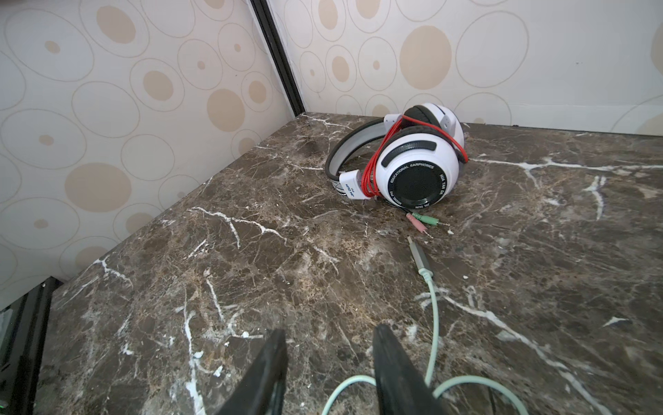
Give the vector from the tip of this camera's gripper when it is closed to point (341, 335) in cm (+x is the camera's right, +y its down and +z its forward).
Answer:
(1.1, 7.3, 13.9)

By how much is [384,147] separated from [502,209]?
0.157m

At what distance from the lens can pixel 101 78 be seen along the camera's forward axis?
473 millimetres

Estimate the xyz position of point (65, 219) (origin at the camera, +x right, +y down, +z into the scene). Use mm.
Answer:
(-561, 30, 489)

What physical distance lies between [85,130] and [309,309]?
0.583 metres

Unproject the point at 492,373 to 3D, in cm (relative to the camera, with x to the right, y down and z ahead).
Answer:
(12.5, 12.3, 18.0)

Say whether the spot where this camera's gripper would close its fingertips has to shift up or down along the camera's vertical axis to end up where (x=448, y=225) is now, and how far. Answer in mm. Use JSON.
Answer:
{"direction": "up", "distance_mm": 27}

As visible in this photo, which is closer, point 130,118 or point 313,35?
point 130,118

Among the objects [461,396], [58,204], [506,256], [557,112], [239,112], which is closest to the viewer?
[461,396]

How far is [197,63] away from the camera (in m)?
0.578

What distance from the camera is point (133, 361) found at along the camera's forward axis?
11.30 inches

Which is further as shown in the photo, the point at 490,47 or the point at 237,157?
the point at 237,157

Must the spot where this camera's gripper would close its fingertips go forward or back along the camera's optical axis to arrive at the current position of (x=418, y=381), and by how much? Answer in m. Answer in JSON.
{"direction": "back", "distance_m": 0.029}

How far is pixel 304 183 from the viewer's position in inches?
17.70

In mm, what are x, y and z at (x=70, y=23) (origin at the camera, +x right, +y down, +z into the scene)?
(-481, -312, 429)

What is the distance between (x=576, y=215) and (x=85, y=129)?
0.814 meters

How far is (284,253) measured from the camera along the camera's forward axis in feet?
1.103

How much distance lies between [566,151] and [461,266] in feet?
0.748

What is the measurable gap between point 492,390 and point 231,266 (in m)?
0.328

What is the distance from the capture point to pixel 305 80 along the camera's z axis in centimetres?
70.7

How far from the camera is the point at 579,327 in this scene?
0.601ft

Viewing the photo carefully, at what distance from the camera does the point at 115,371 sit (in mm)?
284

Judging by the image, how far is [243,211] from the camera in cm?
44.8

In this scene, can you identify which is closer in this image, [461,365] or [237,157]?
[461,365]

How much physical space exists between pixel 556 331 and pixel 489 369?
6.2 cm

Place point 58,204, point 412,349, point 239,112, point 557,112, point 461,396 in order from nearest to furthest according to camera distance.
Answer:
point 461,396, point 412,349, point 557,112, point 58,204, point 239,112

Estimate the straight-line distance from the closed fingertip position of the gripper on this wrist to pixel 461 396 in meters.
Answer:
0.155
